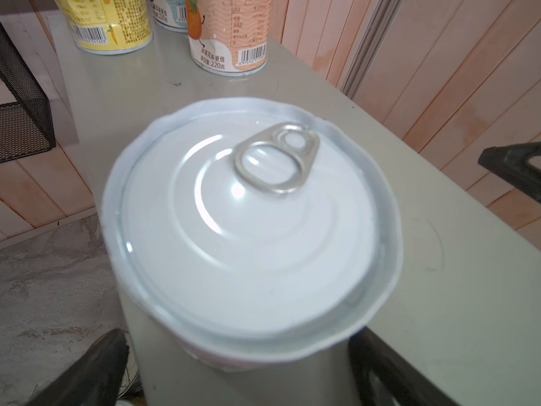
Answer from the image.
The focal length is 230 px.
**What offset, measured in the gripper's frame, separates the fingertips from the can at pixel column 109, row 27?**
10.8 centimeters to the left, 13.2 centimeters up and 18.3 centimeters forward, relative to the hand.

